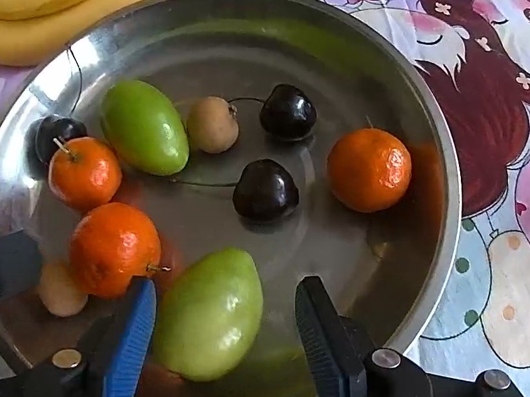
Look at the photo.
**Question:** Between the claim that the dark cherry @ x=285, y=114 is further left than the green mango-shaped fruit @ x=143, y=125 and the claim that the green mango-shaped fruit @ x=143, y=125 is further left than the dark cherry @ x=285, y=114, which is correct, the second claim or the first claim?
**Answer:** the second claim

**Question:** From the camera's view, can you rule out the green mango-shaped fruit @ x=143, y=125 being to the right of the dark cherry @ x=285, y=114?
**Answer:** yes

